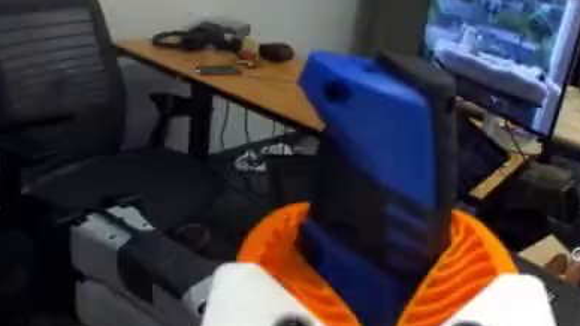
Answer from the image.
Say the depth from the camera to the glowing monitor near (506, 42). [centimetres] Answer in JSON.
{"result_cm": 134.1}

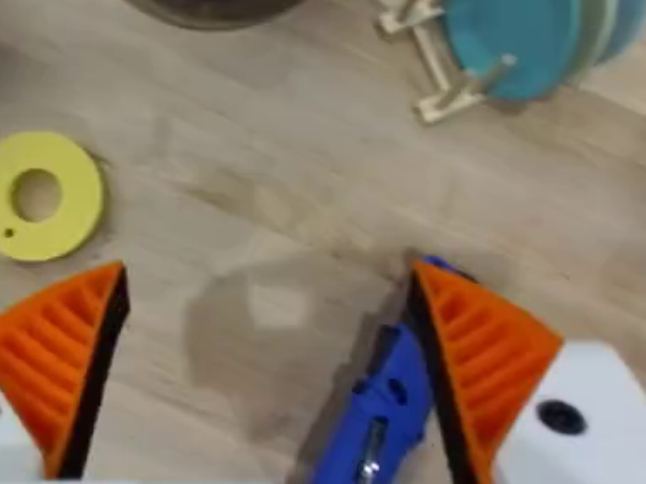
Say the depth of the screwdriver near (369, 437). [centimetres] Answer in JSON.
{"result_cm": 39.5}

